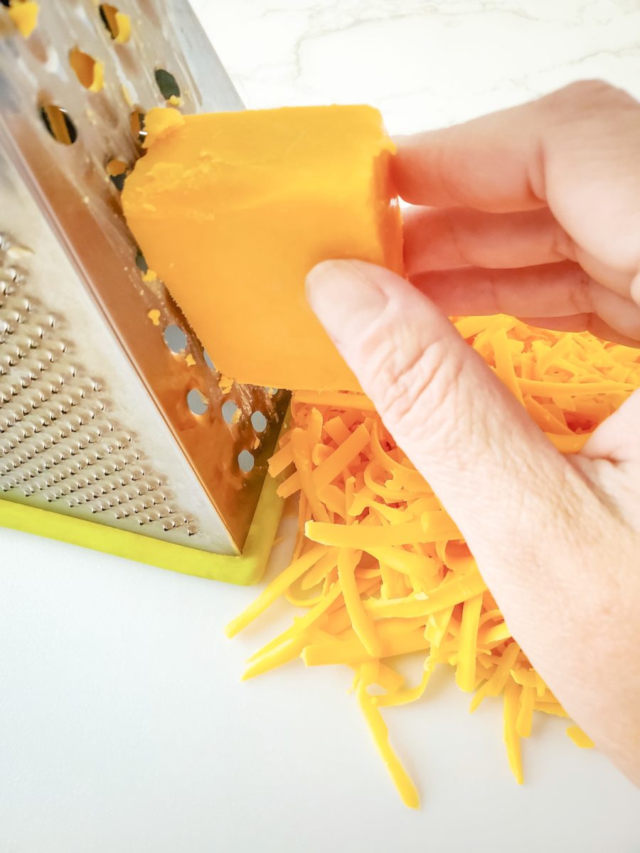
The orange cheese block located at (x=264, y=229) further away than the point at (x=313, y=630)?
Nope
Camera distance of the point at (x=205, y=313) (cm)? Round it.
About 24 cm
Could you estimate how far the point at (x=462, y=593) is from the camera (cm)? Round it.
About 26 cm
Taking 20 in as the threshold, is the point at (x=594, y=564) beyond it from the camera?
Nope
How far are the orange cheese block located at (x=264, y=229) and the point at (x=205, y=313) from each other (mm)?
About 34 mm
